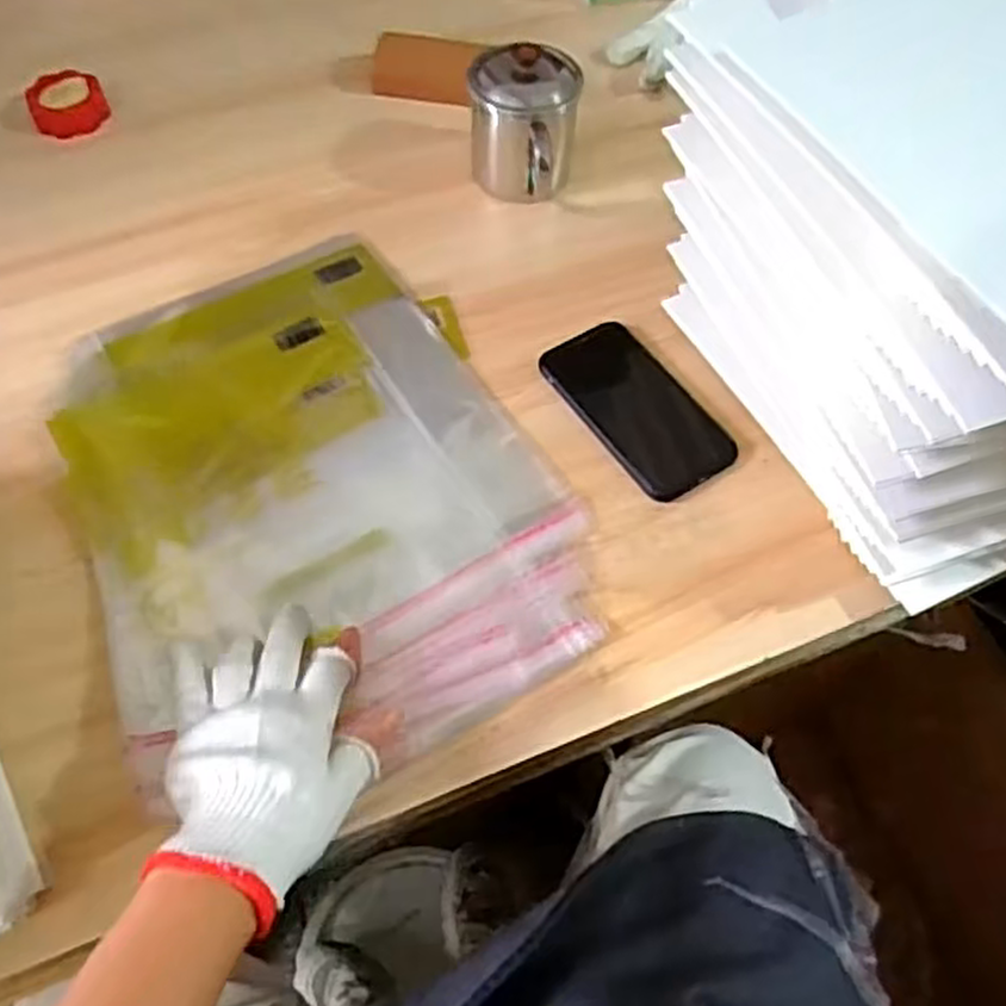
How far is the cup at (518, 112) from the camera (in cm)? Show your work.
Opposite edges: (524, 41), (524, 202)
Real size: about 13.1 cm
Size in the image = 202 - 41 = 161 px
Focal length: about 900 px
Depth = focal length * real size / size in the image = 900 * 13.1 / 161 = 73.2 cm
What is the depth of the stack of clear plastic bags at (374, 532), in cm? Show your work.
Opposite edges: (269, 265), (393, 772)
Real size: about 35.2 cm
Size in the image = sqrt((393 - 269)^2 + (772 - 265)^2) = 522 px
Depth = focal length * real size / size in the image = 900 * 35.2 / 522 = 60.7 cm
